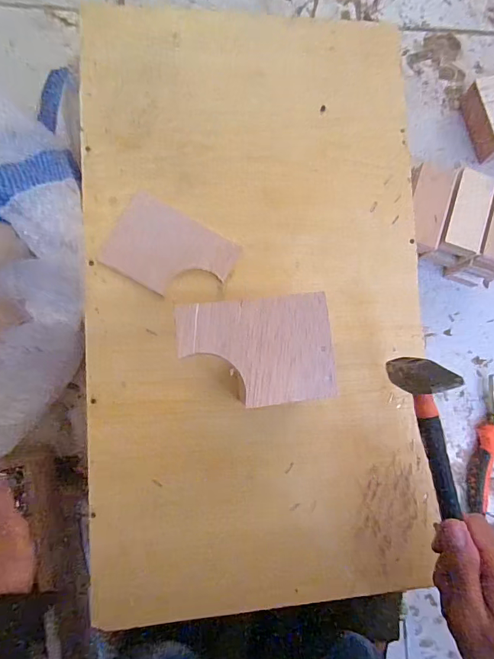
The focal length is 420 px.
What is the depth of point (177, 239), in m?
0.357
